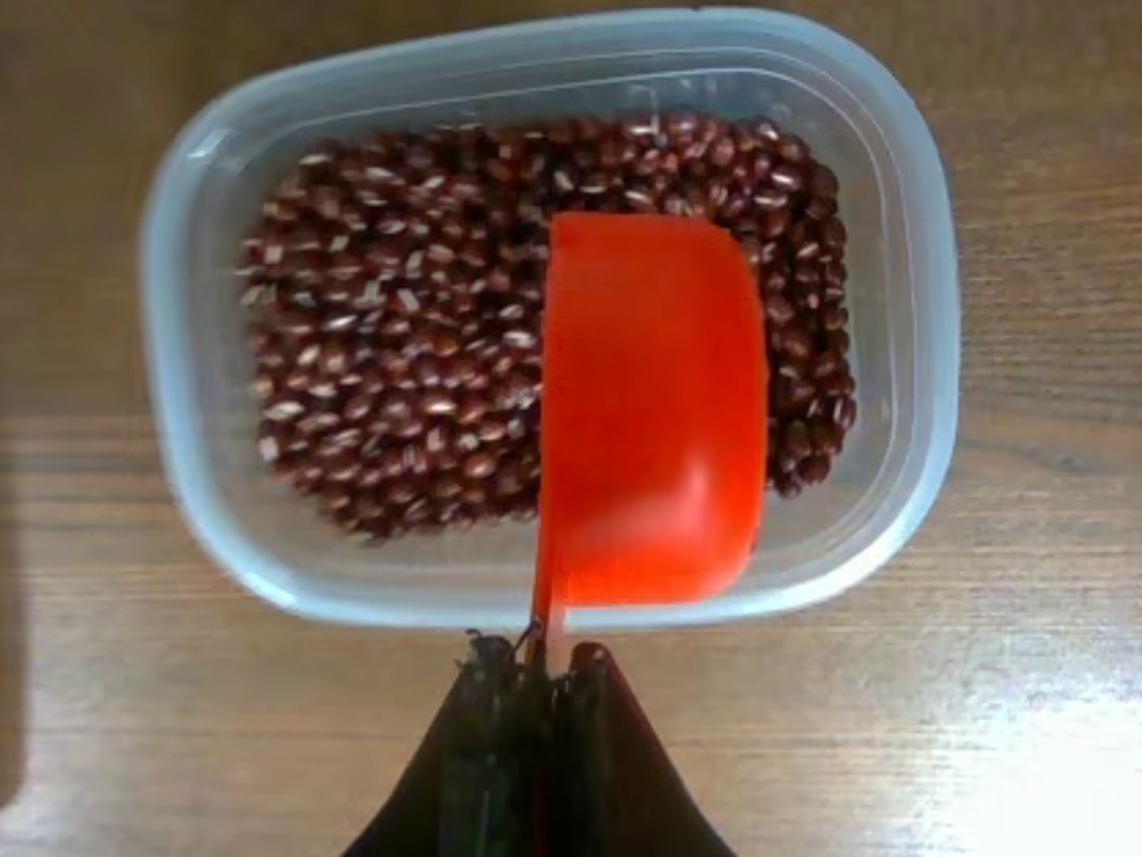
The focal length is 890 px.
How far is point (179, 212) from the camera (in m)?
0.185
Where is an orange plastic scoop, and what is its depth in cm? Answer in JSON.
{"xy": [651, 446], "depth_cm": 11.2}
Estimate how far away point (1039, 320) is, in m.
0.228
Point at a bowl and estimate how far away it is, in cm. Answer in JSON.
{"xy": [731, 61], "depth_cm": 17.0}
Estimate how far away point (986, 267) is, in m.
0.229
